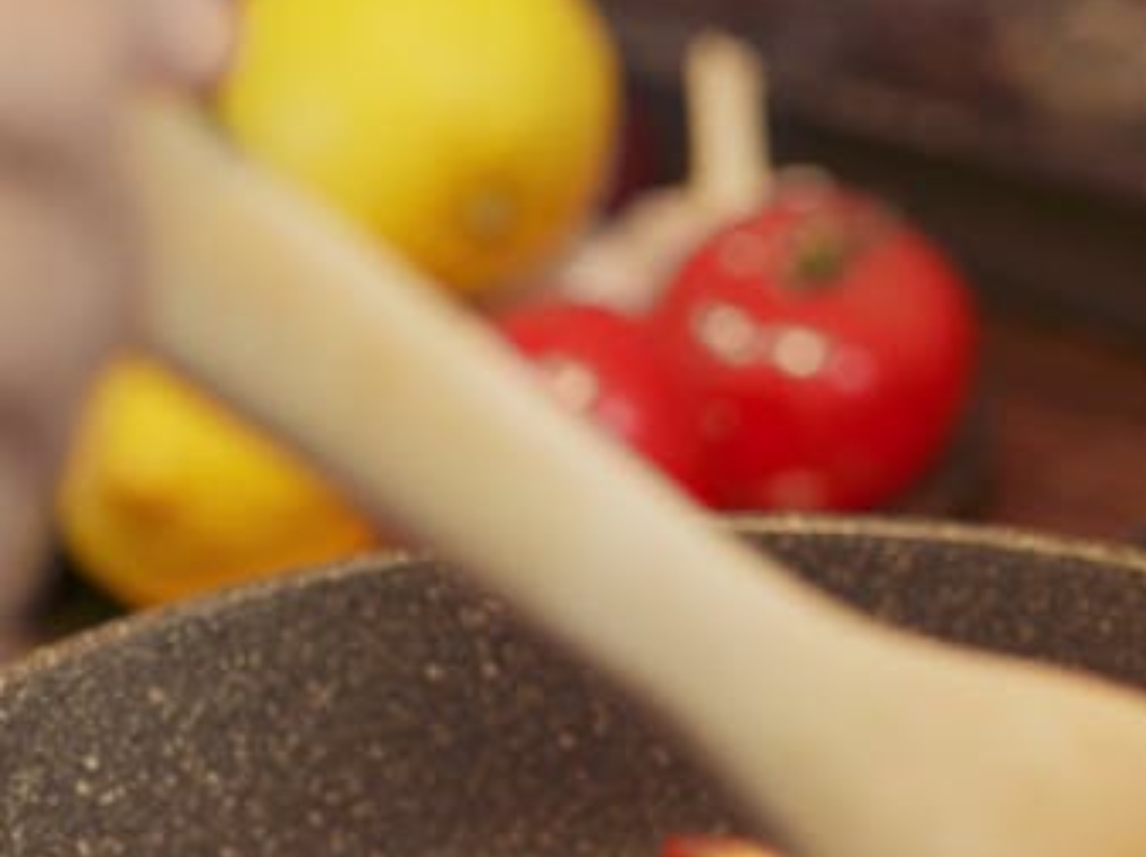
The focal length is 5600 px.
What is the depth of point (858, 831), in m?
0.60
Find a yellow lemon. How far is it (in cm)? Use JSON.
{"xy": [426, 79], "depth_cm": 89.3}
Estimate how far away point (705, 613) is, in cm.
60.1
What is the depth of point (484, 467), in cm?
59.2
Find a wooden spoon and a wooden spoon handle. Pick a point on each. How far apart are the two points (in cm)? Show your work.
Wooden spoon: pixel (953, 851), depth: about 60.4 cm
Wooden spoon handle: pixel (433, 416), depth: about 59.0 cm
Offset across the image: about 7.3 cm
Depth offset = 60.4 - 59.0 = 1.4 cm
Total distance = sqrt(offset across the image^2 + depth offset^2) = sqrt(7.3^2 + 1.4^2) = 7.4 cm
